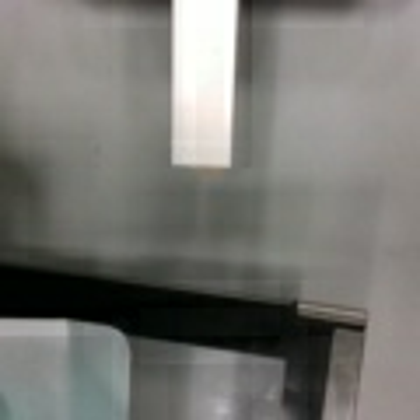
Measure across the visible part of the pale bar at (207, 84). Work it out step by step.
Actual size: about 1.9 cm
Edges: (173, 84), (232, 84)
Size in pixels = 232 - 173 = 59 px
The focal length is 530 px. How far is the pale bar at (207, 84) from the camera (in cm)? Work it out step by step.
Depth = focal length * actual size / size in pixels = 530 * 1.9 / 59 = 17.1 cm
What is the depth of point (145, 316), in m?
0.22
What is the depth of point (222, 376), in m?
0.24
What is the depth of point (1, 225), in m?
0.26
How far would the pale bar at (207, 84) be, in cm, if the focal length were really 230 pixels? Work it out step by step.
Depth = focal length * actual size / size in pixels = 230 * 1.9 / 59 = 7.4 cm
